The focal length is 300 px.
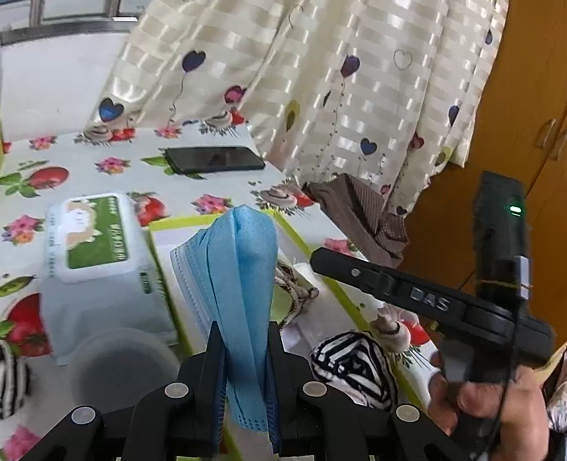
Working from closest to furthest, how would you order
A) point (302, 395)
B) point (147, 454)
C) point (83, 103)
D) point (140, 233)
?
point (147, 454) → point (302, 395) → point (140, 233) → point (83, 103)

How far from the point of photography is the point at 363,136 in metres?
0.779

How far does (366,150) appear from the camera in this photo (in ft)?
2.646

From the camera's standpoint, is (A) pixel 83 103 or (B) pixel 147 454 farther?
(A) pixel 83 103

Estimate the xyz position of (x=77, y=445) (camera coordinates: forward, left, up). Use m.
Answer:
(0.044, 0.045, -0.049)

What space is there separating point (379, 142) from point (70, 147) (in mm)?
732

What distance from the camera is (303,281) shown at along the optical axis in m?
0.263

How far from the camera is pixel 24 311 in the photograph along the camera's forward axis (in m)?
0.186

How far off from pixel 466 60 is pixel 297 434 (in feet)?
3.050

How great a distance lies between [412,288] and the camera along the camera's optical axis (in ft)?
0.499

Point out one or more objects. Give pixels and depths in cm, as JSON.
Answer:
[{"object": "grey round lid", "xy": [122, 367], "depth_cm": 14.6}, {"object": "black phone", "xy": [216, 158], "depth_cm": 49.0}]

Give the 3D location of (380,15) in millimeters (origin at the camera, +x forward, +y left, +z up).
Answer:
(559, -247, 506)

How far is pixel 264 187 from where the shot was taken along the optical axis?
474 mm

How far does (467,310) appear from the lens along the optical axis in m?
0.135

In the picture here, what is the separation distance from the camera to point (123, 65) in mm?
410

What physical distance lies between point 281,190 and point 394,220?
11.99 inches

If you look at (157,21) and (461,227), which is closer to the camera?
(157,21)

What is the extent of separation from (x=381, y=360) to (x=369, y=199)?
519mm
